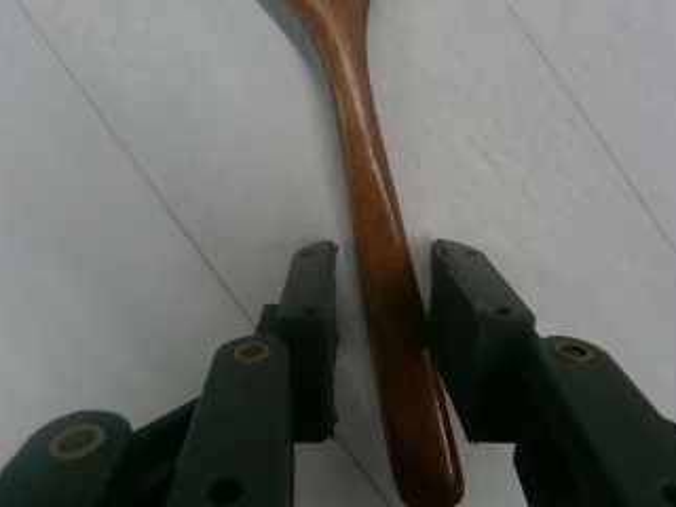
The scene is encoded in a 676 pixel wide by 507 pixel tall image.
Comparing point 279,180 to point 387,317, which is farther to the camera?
point 279,180

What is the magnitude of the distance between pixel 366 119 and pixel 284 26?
32 millimetres

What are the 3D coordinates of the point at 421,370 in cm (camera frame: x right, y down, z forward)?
(1.7, 2.3, 9.1)

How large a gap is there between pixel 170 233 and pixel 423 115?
0.07 metres

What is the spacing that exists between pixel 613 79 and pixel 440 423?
0.293 ft

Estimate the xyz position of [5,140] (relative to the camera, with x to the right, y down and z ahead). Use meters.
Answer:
(-0.081, -0.028, 0.112)

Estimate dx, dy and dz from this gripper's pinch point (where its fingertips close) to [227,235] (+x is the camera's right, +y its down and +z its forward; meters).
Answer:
(-0.037, -0.011, 0.000)

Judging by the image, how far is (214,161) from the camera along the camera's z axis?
0.364 feet

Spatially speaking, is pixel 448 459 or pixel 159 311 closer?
pixel 448 459

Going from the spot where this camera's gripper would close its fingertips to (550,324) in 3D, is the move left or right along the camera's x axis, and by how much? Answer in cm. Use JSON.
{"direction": "right", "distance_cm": 4.2}

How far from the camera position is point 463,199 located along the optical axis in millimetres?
111

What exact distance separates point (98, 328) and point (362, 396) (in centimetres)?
6.8

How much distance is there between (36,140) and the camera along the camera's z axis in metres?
0.11

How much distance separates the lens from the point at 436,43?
0.11 meters

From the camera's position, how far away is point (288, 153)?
0.11 m

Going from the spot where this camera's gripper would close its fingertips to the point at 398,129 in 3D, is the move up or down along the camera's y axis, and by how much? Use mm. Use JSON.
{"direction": "up", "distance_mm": 36}

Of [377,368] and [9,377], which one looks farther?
[9,377]

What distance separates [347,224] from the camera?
112mm

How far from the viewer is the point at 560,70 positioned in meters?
0.11

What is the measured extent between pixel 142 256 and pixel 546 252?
9.9 centimetres

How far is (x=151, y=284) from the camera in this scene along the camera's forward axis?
114mm

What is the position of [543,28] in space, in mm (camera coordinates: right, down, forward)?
(48, -53, 107)

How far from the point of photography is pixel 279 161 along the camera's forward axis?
111 mm

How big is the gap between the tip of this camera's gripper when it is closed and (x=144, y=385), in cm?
6.5

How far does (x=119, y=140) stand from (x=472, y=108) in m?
0.09
